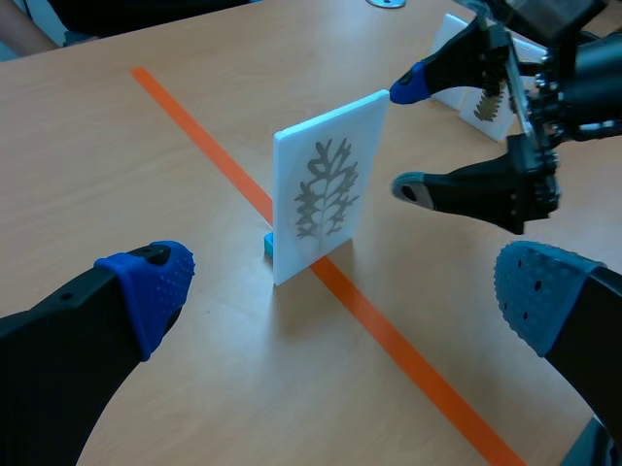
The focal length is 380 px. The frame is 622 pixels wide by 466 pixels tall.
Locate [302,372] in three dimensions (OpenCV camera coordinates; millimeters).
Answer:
(-8, 97, 281)

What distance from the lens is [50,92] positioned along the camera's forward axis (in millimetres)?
442

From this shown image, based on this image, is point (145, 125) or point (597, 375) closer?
point (597, 375)

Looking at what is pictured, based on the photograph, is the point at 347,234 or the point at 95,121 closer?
the point at 347,234

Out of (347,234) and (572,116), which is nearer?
(572,116)

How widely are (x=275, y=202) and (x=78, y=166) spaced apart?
0.25 meters

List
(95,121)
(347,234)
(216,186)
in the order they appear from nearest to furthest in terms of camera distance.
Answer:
(347,234), (216,186), (95,121)

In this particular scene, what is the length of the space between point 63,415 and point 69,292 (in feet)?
0.07

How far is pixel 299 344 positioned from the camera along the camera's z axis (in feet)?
0.96

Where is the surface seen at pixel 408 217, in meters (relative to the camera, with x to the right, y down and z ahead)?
(0.093, -0.023, 0.379)

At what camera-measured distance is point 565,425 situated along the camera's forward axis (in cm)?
27.4

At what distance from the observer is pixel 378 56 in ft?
1.83

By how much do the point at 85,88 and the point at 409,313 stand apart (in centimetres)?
45.0

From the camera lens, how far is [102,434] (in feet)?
0.81

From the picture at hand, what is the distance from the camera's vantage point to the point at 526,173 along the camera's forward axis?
20.6 cm

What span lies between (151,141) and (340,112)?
0.865ft

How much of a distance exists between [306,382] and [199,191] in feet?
0.69

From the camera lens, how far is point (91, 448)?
0.24 meters

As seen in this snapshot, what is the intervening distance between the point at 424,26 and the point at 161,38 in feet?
1.36

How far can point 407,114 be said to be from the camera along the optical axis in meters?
0.48

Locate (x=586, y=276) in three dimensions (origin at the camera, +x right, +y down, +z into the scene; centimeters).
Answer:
(5.8, 0.7, 8.1)

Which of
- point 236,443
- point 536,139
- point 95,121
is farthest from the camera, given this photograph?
point 95,121

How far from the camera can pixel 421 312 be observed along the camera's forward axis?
1.046 feet
